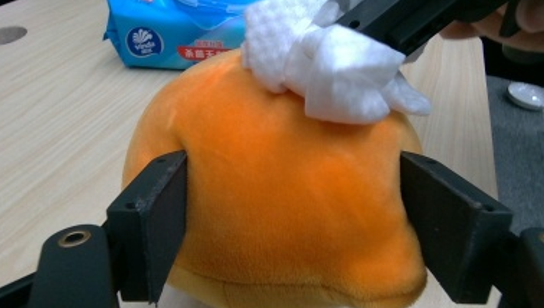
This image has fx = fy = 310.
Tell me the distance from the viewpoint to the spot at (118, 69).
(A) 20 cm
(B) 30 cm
(B) 30 cm
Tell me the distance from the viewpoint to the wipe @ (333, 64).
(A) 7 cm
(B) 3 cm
(A) 7 cm
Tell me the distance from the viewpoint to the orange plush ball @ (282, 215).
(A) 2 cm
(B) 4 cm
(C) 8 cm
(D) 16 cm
(C) 8 cm
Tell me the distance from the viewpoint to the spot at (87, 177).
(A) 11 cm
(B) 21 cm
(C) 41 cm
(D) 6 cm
(B) 21 cm
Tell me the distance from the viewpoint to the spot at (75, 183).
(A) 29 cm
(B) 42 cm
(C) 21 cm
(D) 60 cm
(C) 21 cm
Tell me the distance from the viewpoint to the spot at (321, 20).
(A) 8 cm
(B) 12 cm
(A) 8 cm
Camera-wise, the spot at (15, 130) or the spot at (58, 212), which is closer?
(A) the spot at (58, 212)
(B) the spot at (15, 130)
(A) the spot at (58, 212)
